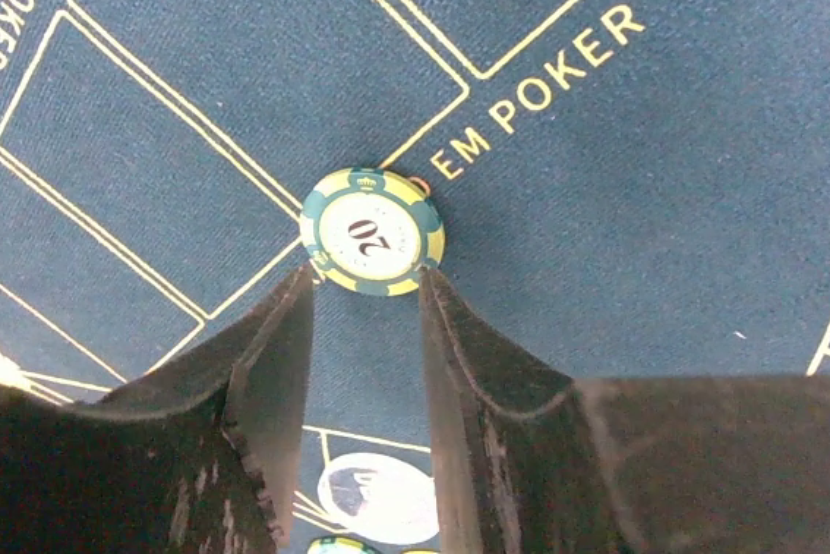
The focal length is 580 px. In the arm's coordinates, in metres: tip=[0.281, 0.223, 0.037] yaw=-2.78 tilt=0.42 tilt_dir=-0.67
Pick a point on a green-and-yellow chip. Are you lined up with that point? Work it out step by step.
Green-and-yellow chip: at (372, 230)
Where the gripper would land: (376, 257)
Gap right in the image ≈ -0.001 m
Gap up in the image ≈ 0.009 m
Image right, in the arm's axes = (cos(yaw), sin(yaw)) = (cos(-2.78), sin(-2.78)) = (-0.935, -0.354)
Image up, in the arm's axes = (-sin(yaw), cos(yaw)) = (0.354, -0.935)
Move = gap right * image right + gap up * image up = -0.001 * (-0.935, -0.354) + 0.009 * (0.354, -0.935) = (0.004, -0.008) m
Goal = tip + move = (0.281, 0.223) + (0.004, -0.008) = (0.285, 0.215) m
Distance to move = sqrt(0.004^2 + (-0.008)^2) = 0.009 m
Lined up (within 0.02 m)? 0.009 < 0.02, so yes
